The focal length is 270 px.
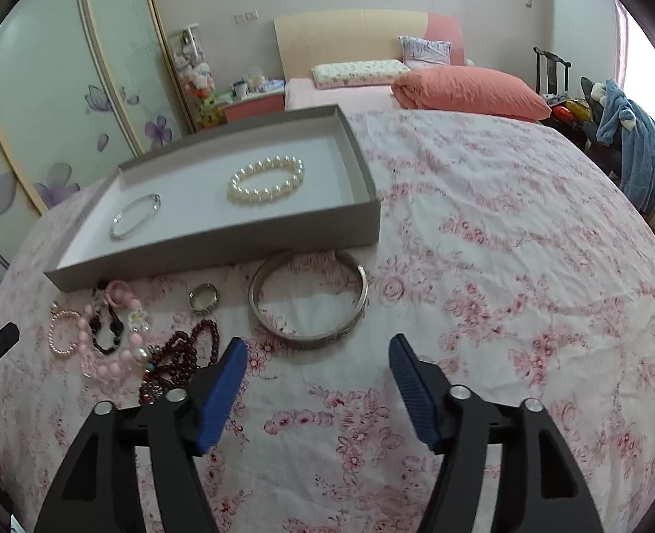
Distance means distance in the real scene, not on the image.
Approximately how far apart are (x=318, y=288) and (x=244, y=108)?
6.333 feet

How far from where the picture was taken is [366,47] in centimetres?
152.5

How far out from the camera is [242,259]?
0.17 meters

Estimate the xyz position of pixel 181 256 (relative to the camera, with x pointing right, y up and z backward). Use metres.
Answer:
(-0.098, 0.007, -0.163)

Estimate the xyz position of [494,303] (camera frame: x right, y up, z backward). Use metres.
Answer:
(0.097, -0.021, -0.135)

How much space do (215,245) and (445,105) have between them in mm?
1096

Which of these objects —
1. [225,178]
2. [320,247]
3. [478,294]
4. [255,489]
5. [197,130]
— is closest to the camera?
[255,489]

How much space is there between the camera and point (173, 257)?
0.16 meters

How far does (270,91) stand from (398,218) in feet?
6.12

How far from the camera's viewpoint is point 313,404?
0.11 metres

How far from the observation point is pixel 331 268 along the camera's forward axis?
0.17 meters

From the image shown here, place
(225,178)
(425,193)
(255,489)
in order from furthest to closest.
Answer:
(225,178) > (425,193) > (255,489)

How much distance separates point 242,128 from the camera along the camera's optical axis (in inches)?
11.39

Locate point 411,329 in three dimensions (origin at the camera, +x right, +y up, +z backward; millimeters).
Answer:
(44, -33, -133)

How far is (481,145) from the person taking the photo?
0.26 m

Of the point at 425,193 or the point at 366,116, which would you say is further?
the point at 366,116

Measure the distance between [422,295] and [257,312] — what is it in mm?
93

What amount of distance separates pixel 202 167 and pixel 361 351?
0.28m

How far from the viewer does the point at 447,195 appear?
200 millimetres

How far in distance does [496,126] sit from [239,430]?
45.1cm

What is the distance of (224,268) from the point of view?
0.17m

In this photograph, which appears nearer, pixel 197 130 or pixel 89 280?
pixel 89 280

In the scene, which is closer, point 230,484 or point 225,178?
point 230,484
